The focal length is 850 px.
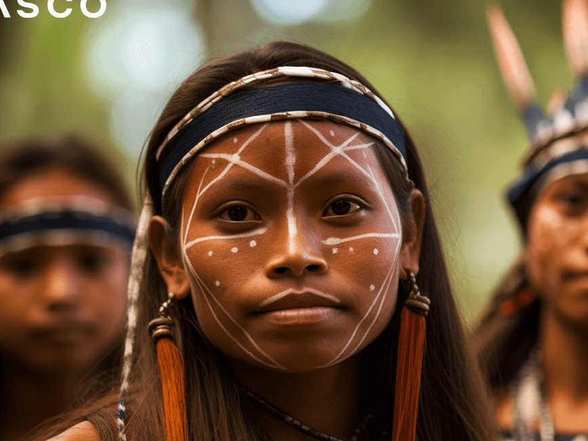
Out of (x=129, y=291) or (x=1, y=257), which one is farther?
(x=1, y=257)

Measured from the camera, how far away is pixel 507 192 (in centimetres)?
397

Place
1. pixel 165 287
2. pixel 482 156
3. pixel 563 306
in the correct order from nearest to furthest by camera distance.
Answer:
pixel 165 287, pixel 563 306, pixel 482 156

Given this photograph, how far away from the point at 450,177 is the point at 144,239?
1013 mm

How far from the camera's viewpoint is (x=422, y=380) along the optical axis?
8.15 feet

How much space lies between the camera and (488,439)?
2479 mm

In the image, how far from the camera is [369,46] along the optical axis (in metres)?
8.41

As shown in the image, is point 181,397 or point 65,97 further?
point 65,97

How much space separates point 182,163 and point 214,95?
20 cm

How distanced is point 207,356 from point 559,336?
6.77ft

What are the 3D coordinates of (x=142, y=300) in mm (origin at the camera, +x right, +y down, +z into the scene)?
(-433, 229, 2427)

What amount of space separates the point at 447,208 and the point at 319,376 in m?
0.77

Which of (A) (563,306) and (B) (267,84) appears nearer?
(B) (267,84)

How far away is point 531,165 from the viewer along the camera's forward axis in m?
3.93

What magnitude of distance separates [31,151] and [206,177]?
93.8 inches

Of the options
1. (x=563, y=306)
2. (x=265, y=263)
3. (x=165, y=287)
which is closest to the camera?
(x=265, y=263)

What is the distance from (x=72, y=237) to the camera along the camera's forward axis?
3824mm

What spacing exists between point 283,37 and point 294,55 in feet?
0.94

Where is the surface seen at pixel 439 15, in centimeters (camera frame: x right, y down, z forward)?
(147, -207, 847)

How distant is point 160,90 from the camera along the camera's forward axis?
2662 mm

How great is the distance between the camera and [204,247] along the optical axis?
6.97ft

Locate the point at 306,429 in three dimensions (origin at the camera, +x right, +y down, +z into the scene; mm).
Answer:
(34, 549, 2225)

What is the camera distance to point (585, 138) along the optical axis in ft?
11.9
